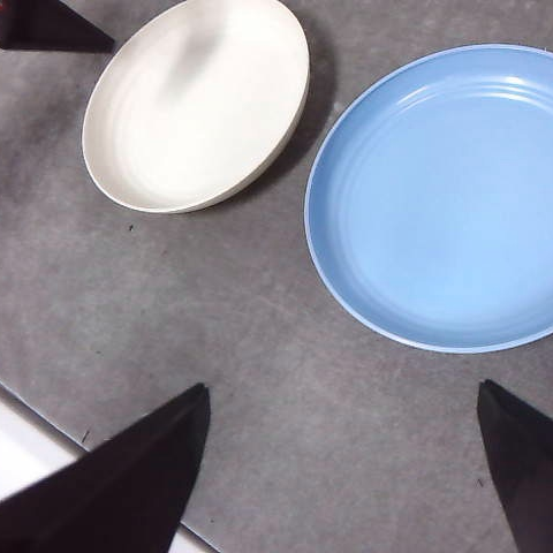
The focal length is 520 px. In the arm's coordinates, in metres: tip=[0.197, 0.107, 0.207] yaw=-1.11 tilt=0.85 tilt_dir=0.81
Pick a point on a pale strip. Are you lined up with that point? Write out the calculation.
Pale strip: at (0, 449)
Where the gripper would land if lowered straight down: (465, 460)
Error right in the picture ≈ -0.331 m
Error up in the picture ≈ 0.011 m
Picture right, in the arm's axes = (cos(yaw), sin(yaw)) = (cos(-1.11), sin(-1.11)) = (0.445, -0.896)
Picture up, in the arm's axes = (-sin(yaw), cos(yaw)) = (0.896, 0.445)
Move = error right * picture right + error up * picture up = -0.331 * (0.445, -0.896) + 0.011 * (0.896, 0.445) = (-0.137, 0.301) m
New position = tip + move = (0.197, 0.107) + (-0.137, 0.301) = (0.060, 0.408) m
Length of the move = sqrt((-0.137)^2 + 0.301^2) = 0.331 m
Lined up (within 0.02 m)? 0.331 >= 0.02, so no
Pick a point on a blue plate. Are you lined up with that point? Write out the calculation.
Blue plate: at (478, 196)
Where the gripper would land if lowered straight down: (465, 460)
Error right in the picture ≈ 0.024 m
Error up in the picture ≈ 0.154 m
Picture right, in the arm's axes = (cos(yaw), sin(yaw)) = (cos(-1.11), sin(-1.11)) = (0.445, -0.896)
Picture up, in the arm's axes = (-sin(yaw), cos(yaw)) = (0.896, 0.445)
Move = error right * picture right + error up * picture up = 0.024 * (0.445, -0.896) + 0.154 * (0.896, 0.445) = (0.149, 0.047) m
New position = tip + move = (0.197, 0.107) + (0.149, 0.047) = (0.346, 0.154) m
Length of the move = sqrt(0.149^2 + 0.047^2) = 0.156 m
Lined up (within 0.02 m)? 0.156 >= 0.02, so no
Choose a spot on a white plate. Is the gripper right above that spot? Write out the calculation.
White plate: at (196, 104)
Where the gripper would land if lowered straight down: (465, 460)
Error right in the picture ≈ -0.191 m
Error up in the picture ≈ 0.279 m
Picture right, in the arm's axes = (cos(yaw), sin(yaw)) = (cos(-1.11), sin(-1.11)) = (0.445, -0.896)
Picture up, in the arm's axes = (-sin(yaw), cos(yaw)) = (0.896, 0.445)
Move = error right * picture right + error up * picture up = -0.191 * (0.445, -0.896) + 0.279 * (0.896, 0.445) = (0.165, 0.295) m
New position = tip + move = (0.197, 0.107) + (0.165, 0.295) = (0.362, 0.402) m
Length of the move = sqrt(0.165^2 + 0.295^2) = 0.338 m
Lined up (within 0.02 m)? 0.338 >= 0.02, so no
